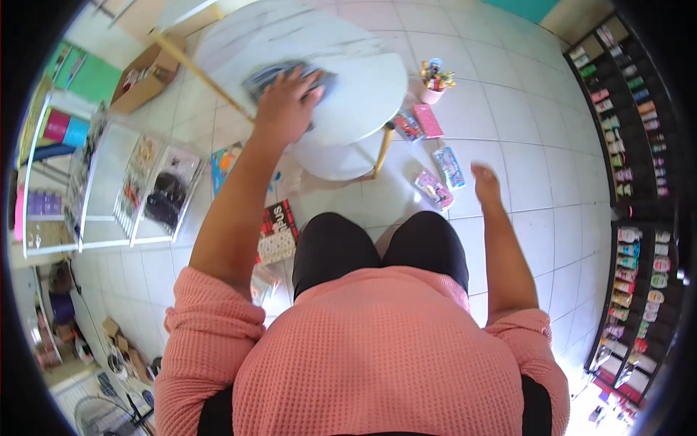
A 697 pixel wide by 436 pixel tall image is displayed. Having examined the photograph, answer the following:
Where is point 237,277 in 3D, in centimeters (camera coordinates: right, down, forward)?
(-16.4, 7.5, 29.1)

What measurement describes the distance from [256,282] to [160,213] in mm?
534

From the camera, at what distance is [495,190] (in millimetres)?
400

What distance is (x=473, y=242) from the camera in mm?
753

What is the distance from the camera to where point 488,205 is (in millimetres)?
405

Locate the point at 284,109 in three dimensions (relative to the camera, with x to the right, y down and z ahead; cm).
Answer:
(-10.1, -17.9, 30.2)

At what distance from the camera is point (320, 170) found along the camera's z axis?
67.6 cm

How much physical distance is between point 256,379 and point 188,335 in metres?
0.093

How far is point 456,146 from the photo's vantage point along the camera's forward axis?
2.489ft

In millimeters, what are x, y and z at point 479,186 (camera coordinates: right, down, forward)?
(280, -85, 420)

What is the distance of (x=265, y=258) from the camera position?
28.62 inches

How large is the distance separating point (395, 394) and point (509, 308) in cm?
30.8

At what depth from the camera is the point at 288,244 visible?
723mm

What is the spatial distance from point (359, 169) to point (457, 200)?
0.376m

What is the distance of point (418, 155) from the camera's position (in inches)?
28.85

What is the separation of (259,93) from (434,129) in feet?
2.027

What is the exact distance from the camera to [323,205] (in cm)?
76.7
